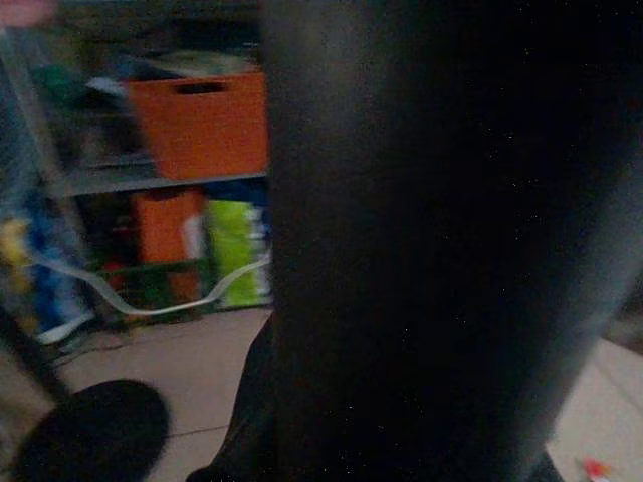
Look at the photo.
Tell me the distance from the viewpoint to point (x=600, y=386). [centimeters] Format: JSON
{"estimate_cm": 89}

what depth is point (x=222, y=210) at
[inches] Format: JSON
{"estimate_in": 36}

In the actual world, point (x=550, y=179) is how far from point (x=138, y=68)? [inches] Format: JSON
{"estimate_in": 35}

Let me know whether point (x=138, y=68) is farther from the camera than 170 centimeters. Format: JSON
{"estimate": false}

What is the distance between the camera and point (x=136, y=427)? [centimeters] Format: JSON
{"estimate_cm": 83}

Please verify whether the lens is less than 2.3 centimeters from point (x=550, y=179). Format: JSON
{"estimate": false}

